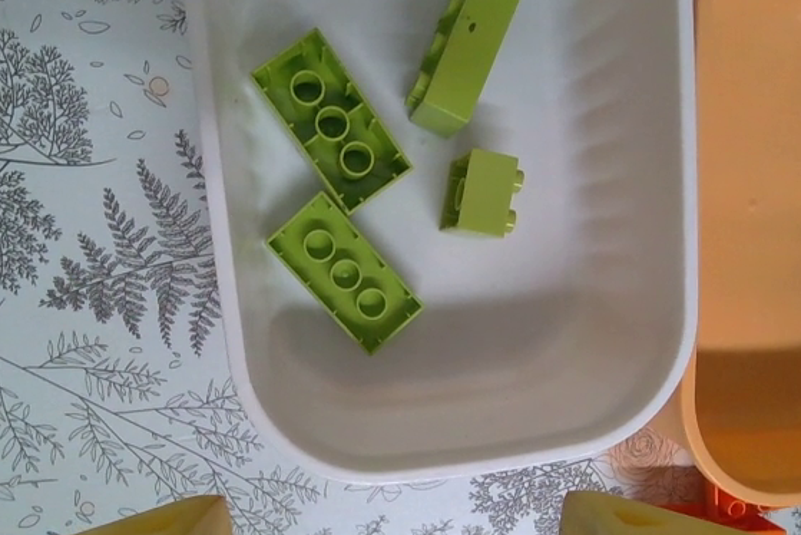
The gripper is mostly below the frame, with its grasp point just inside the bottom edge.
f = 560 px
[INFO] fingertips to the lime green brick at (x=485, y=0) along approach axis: 169 mm
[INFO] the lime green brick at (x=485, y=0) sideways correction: Right by 35 mm
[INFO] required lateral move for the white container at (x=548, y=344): Right
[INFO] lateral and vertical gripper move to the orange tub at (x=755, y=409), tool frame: Right by 189 mm / down by 97 mm
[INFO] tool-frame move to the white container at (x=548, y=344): Right by 72 mm / down by 54 mm / forward by 156 mm
